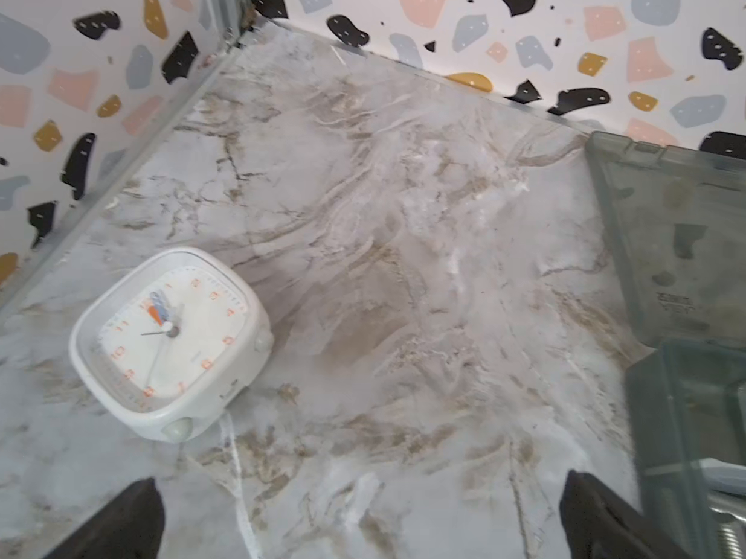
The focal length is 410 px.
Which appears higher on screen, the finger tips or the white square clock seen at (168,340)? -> The white square clock seen at (168,340) is higher in the frame.
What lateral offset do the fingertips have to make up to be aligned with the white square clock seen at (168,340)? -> I'd say 10.9 centimeters left.
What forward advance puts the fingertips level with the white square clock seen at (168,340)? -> Roughly 13.2 centimeters ahead of the tips.
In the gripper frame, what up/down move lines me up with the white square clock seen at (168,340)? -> Move 5.0 centimeters down.
